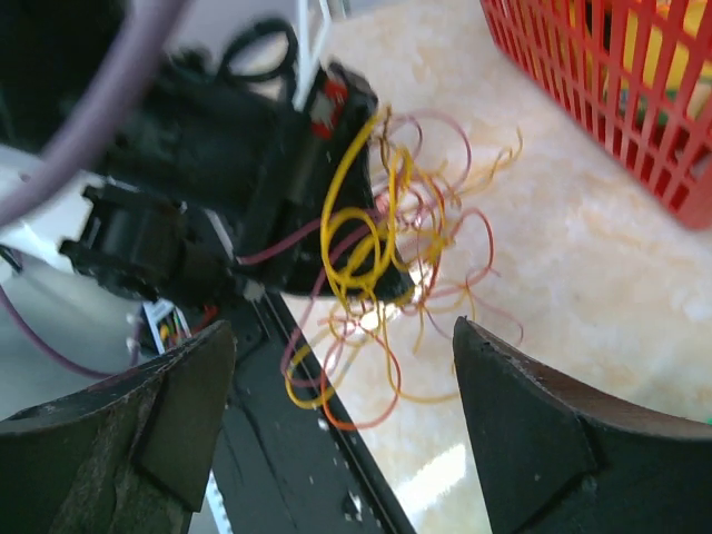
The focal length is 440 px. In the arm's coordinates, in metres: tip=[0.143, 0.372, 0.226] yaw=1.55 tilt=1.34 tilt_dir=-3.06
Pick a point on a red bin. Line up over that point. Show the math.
Red bin: at (624, 63)
Going straight down, the gripper lands at: (458, 409)
Gap right in the picture ≈ 0.132 m
Gap up in the picture ≈ 0.161 m
Picture right, in the arm's axes = (cos(yaw), sin(yaw)) = (cos(1.55), sin(1.55)) = (0.021, 1.000)
Picture up, in the arm's axes = (-sin(yaw), cos(yaw)) = (-1.000, 0.021)
Move = gap right * picture right + gap up * picture up = 0.132 * (0.021, 1.000) + 0.161 * (-1.000, 0.021) = (-0.158, 0.135) m
Target = tip + move = (0.143, 0.372) + (-0.158, 0.135) = (-0.015, 0.507) m
Distance to move = sqrt((-0.158)^2 + 0.135^2) = 0.208 m
Lined up already (within 0.02 m)? 0.208 >= 0.02, so no
